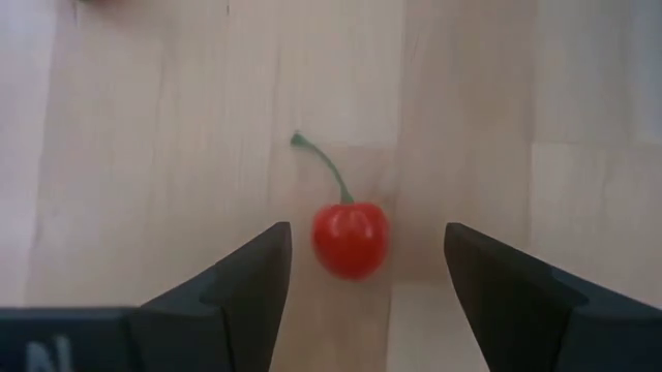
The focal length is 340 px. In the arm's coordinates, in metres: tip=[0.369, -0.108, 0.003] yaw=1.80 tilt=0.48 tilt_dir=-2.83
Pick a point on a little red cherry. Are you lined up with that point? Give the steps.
Little red cherry: pixel (352, 240)
Where the gripper would land: (362, 241)
Gap right in the picture ≈ -0.004 m
Gap up in the picture ≈ 0.001 m
Picture right, in the arm's axes = (cos(yaw), sin(yaw)) = (cos(1.80), sin(1.80)) = (-0.227, 0.974)
Picture up, in the arm's axes = (-sin(yaw), cos(yaw)) = (-0.974, -0.227)
Move = gap right · picture right + gap up · picture up = -0.004 · (-0.227, 0.974) + 0.001 · (-0.974, -0.227) = (0.000, -0.004) m
Goal = tip + move = (0.369, -0.108) + (0.000, -0.004) = (0.369, -0.112) m
Distance to move = √(0.000² + (-0.004)²) = 0.004 m
Lined up (within 0.02 m)? 0.004 < 0.02, so yes
